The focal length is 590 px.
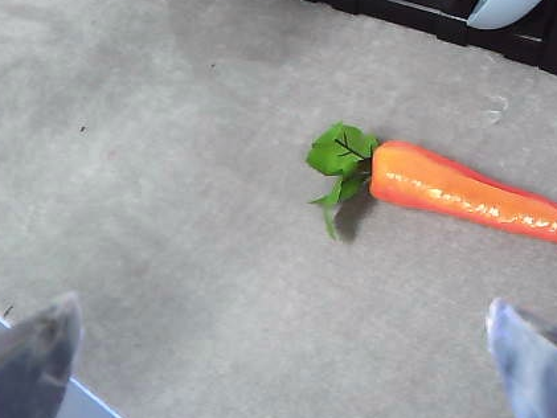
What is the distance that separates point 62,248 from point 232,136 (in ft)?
0.496

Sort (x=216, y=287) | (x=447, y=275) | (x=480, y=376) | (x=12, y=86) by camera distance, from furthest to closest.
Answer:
(x=12, y=86)
(x=216, y=287)
(x=447, y=275)
(x=480, y=376)

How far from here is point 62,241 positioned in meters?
0.453

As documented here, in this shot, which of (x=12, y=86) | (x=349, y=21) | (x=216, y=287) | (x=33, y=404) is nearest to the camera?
(x=33, y=404)

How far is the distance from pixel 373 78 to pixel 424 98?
4.3 centimetres

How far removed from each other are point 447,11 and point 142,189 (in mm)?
262

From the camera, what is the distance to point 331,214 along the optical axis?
1.331 ft

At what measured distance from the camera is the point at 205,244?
420mm

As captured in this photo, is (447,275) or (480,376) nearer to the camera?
(480,376)

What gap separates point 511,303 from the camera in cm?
35.0

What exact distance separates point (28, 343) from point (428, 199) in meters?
0.298

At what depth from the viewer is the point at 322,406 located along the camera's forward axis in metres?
0.351

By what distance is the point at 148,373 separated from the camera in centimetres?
38.8

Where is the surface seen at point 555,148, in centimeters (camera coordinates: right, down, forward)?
(18.0, -3.9, 38.5)

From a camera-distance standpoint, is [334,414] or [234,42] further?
[234,42]

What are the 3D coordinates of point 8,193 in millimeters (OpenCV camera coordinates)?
(-218, -12, 489)

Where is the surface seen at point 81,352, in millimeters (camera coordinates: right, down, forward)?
(-133, 97, 407)

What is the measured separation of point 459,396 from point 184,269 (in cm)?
19.6

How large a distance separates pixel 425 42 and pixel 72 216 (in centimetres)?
30.1

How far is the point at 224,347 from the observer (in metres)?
0.383

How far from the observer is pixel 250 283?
1.306 feet

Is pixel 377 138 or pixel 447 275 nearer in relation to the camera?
pixel 447 275

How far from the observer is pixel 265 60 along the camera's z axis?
48.4 cm
